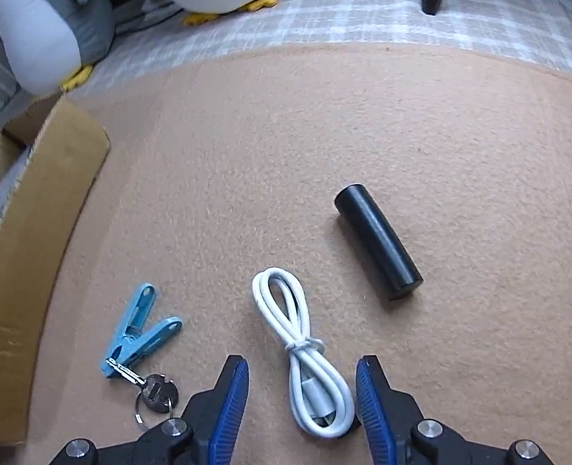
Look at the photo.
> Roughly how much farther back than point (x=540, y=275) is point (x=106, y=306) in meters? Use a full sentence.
Relative to point (x=540, y=275), point (x=106, y=306) is further back by 0.060 m.
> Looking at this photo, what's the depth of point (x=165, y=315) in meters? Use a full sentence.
Point (x=165, y=315) is at a depth of 0.164 m.
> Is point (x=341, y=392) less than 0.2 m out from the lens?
Yes
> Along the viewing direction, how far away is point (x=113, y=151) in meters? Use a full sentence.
Point (x=113, y=151) has a depth from the camera of 0.239 m.
